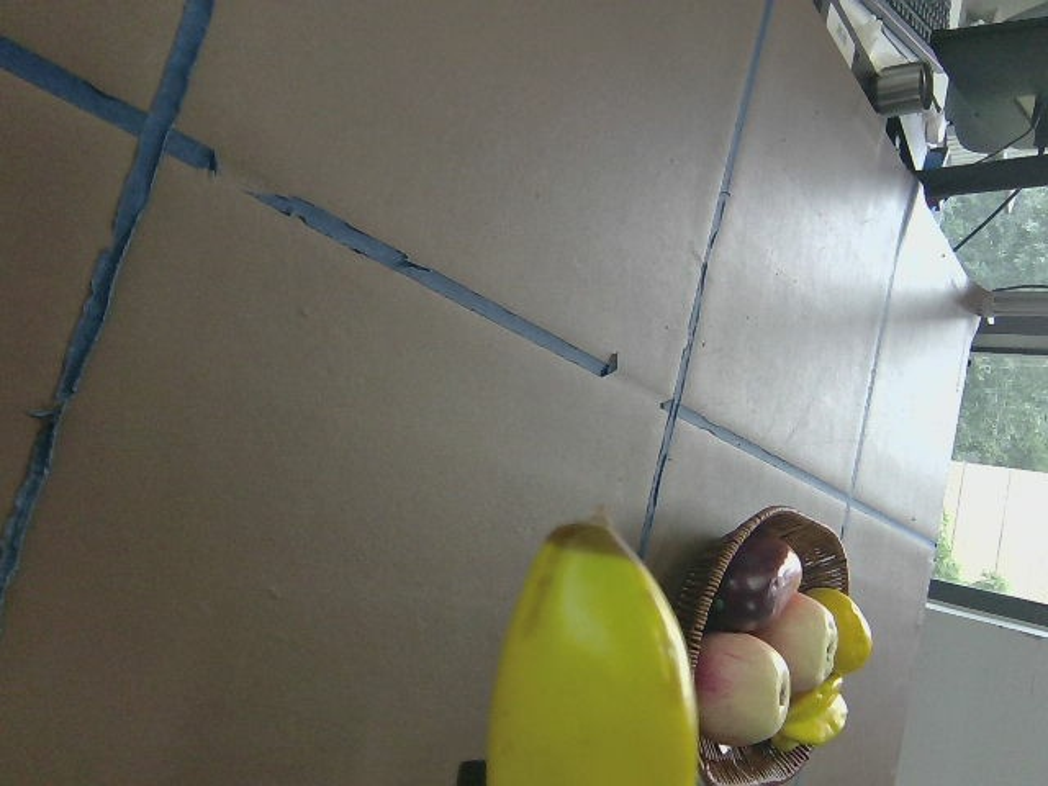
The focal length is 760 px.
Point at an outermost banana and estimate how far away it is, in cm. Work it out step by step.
Position in the image: (595, 691)
Endpoints: (503, 650), (683, 650)
Size in pixels = 683 - 503 = 180 px
Real size ~ 3.3 cm
Distance from the camera = focal length * real size / size in pixels = 760 * 3.3 / 180 = 13.9 cm
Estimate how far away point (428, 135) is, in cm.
38.0
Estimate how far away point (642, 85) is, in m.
0.507
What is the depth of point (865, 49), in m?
0.909
